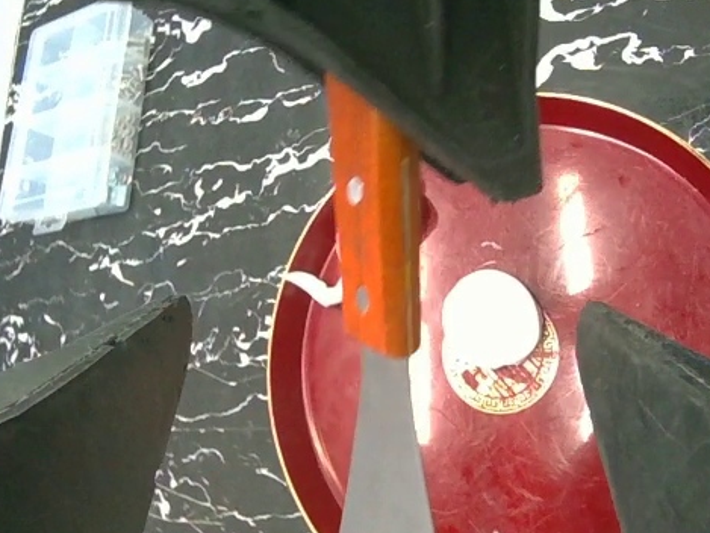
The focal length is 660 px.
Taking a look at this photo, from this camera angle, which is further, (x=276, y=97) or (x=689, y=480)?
(x=276, y=97)

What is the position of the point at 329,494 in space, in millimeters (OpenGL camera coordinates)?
(-15, -142, -417)

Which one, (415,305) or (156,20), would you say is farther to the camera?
(156,20)

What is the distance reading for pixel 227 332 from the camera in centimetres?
49.8

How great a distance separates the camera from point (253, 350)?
0.48m

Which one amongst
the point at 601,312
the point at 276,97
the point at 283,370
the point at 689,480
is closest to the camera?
the point at 689,480

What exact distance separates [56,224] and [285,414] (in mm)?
342

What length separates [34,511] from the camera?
89mm

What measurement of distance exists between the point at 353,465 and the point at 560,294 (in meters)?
0.20

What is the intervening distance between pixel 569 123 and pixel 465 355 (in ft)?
0.49

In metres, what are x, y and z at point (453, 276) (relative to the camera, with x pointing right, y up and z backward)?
(0.061, -0.006, -0.403)

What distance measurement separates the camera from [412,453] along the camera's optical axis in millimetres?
183

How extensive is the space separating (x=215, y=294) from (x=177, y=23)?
274 mm

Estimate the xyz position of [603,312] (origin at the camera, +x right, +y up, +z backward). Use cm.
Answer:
(5.1, -0.9, -13.2)

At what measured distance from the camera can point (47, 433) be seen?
0.299 ft

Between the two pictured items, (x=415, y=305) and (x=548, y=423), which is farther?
(x=548, y=423)

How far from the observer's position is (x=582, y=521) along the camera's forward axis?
0.34m

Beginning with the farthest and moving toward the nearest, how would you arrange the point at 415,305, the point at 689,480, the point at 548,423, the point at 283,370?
the point at 283,370 > the point at 548,423 > the point at 415,305 > the point at 689,480

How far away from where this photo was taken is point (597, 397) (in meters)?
0.13

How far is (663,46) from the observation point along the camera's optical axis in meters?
0.36

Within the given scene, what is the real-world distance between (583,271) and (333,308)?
16.7 centimetres

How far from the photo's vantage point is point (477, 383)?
14.99 inches

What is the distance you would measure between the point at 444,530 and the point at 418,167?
0.918 ft
